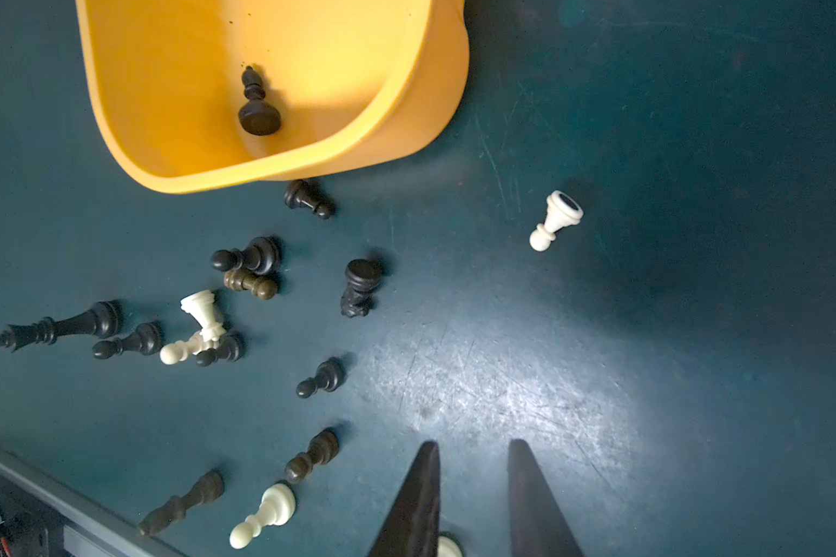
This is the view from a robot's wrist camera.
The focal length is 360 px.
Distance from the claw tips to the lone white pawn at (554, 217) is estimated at 0.097 metres.
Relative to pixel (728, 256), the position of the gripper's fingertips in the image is lower.
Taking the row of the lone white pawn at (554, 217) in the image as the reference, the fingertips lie below it.
